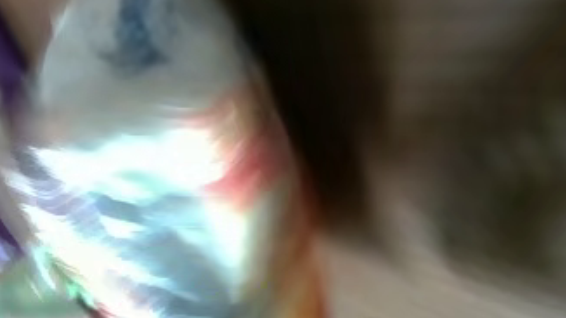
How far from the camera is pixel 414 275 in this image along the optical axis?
0.109m

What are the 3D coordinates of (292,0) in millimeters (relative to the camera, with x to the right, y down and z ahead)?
(1, -24, 88)

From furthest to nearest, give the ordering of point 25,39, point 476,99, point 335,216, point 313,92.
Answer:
point 25,39 → point 335,216 → point 313,92 → point 476,99

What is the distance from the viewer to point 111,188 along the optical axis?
84 mm

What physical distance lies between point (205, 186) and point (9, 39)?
0.616ft

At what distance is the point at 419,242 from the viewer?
0.330 feet

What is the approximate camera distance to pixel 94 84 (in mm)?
81

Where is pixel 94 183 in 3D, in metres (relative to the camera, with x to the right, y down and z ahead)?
(-0.028, 0.004, 0.083)

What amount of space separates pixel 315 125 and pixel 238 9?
0.025m

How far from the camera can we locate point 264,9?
9.4 cm

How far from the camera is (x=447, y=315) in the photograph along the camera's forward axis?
0.356 ft

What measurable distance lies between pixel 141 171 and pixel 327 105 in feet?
0.111

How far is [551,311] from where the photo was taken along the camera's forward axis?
85mm

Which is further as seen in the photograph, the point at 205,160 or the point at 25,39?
the point at 25,39

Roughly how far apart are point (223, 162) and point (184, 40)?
1.9cm

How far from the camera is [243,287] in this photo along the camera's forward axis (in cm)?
9.2

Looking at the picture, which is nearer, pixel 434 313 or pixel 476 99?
pixel 476 99

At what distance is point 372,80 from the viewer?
8.4 cm

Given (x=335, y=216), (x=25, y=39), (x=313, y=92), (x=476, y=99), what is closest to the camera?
(x=476, y=99)

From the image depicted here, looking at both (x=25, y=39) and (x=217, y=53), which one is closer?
(x=217, y=53)

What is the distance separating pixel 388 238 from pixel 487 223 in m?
0.026

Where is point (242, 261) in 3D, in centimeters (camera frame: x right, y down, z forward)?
(-0.7, 1.6, 9.0)

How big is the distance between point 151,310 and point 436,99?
0.191 ft
